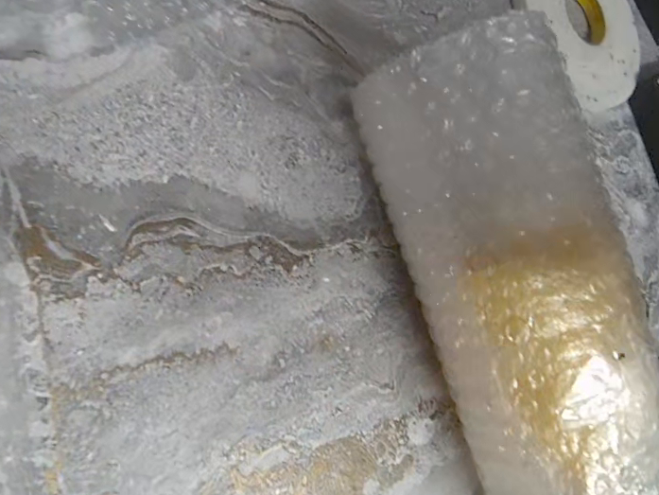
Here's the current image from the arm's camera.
straight-line distance the yellow goblet seen at (561, 358) to the tape roll seen at (577, 12): 29.0 centimeters
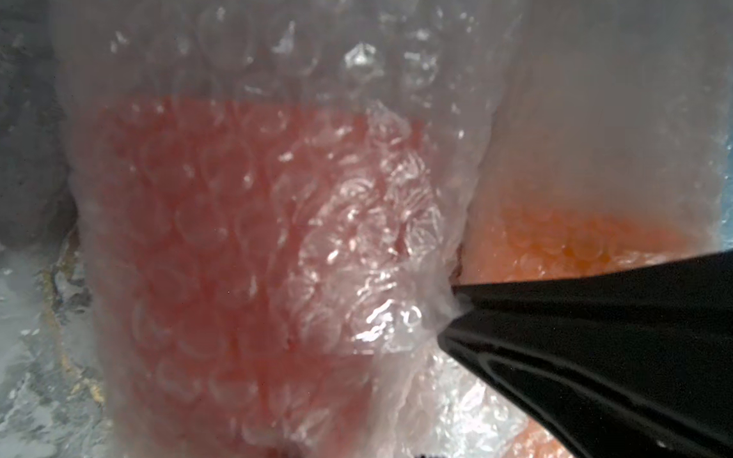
straight-line distance the spot at (18, 446) to the spot at (62, 62): 11.0 centimeters
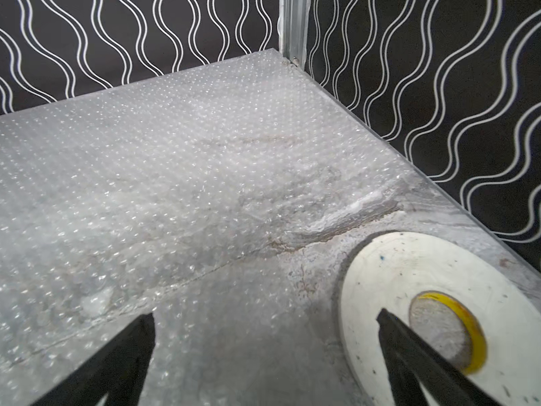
straight-line distance the spot at (337, 14) to the spot at (87, 19): 34.5 centimeters
